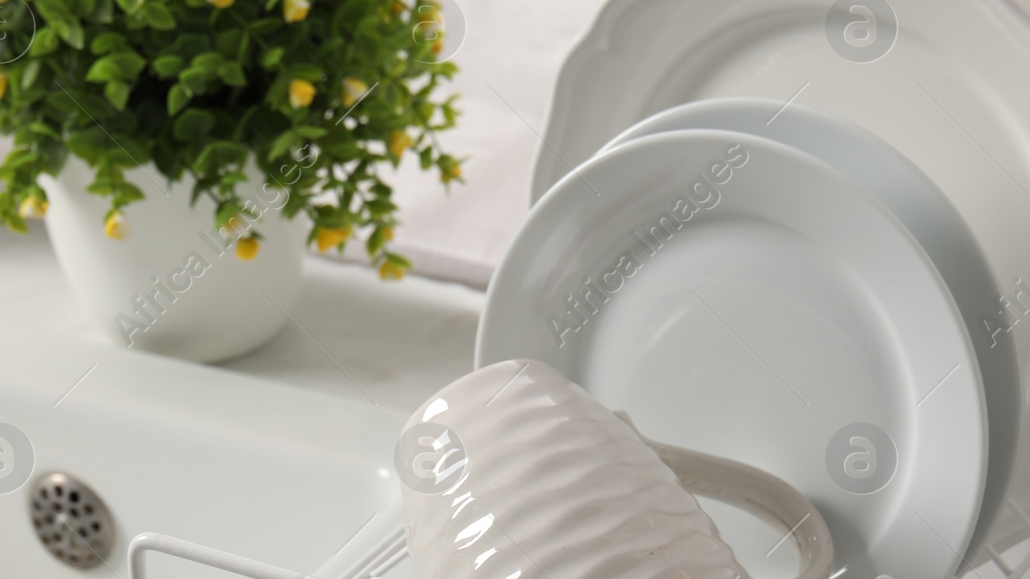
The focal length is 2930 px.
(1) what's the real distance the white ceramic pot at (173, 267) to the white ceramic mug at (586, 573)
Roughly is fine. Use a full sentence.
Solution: Measured point to point, the white ceramic pot at (173, 267) and the white ceramic mug at (586, 573) are 0.43 m apart.
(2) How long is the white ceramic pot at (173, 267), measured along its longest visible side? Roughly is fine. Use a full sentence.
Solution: Taking its longest dimension, the white ceramic pot at (173, 267) measures about 0.11 m.
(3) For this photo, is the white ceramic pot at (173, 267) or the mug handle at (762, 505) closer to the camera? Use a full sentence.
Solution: In this photo, of the white ceramic pot at (173, 267) and the mug handle at (762, 505), the one closer to the camera is the mug handle.
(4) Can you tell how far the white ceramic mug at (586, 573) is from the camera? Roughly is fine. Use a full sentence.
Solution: The white ceramic mug at (586, 573) is at a depth of 0.87 m.
